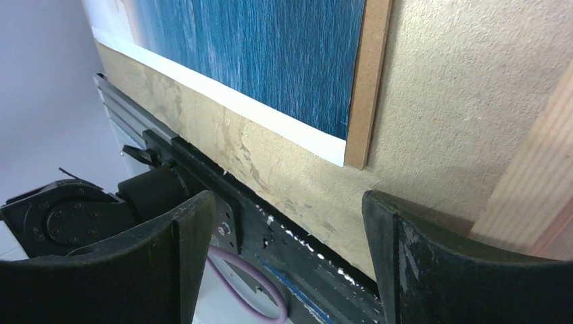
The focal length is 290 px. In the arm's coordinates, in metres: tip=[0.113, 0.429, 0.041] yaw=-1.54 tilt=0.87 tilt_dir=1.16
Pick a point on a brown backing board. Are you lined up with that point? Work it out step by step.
Brown backing board: at (378, 32)
Spot straight below the gripper: (327, 174)
Offset right in the image ≈ 0.022 m
Offset up in the image ≈ 0.077 m
Image right, in the arm's axes = (cos(yaw), sin(yaw)) = (cos(-1.54), sin(-1.54)) = (0.031, -1.000)
Image up, in the arm's axes = (-sin(yaw), cos(yaw)) = (1.000, 0.031)
Move = offset right × image right + offset up × image up = 0.022 × (0.031, -1.000) + 0.077 × (1.000, 0.031) = (0.078, -0.020) m
Target = tip + move = (0.113, 0.429) + (0.078, -0.020) = (0.191, 0.409) m
Length of the move = √(0.078² + (-0.020)²) = 0.081 m
Lined up (within 0.02 m)? 0.081 ≥ 0.02, so no
